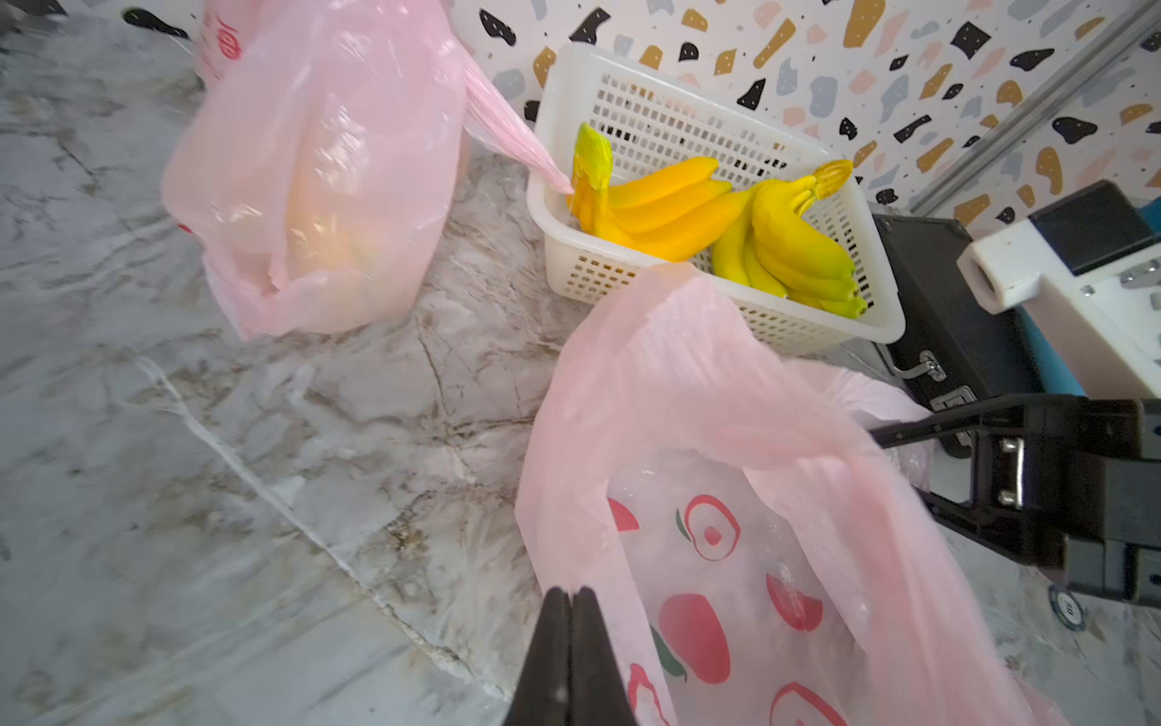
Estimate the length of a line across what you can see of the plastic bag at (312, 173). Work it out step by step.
Actual size ~ 17.9 cm
Endpoints: (205, 253), (470, 57)
Size in the image = sqrt((470 - 205)**2 + (253 - 57)**2) = 330 px
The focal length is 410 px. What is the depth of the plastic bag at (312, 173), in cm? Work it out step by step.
Distance from the camera = focal length * actual size / size in the image = 410 * 17.9 / 330 = 22.2 cm
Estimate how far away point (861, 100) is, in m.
0.55
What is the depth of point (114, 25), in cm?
37.9
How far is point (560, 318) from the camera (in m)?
0.38
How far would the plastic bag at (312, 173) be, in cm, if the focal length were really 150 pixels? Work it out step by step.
Distance from the camera = focal length * actual size / size in the image = 150 * 17.9 / 330 = 8.1 cm
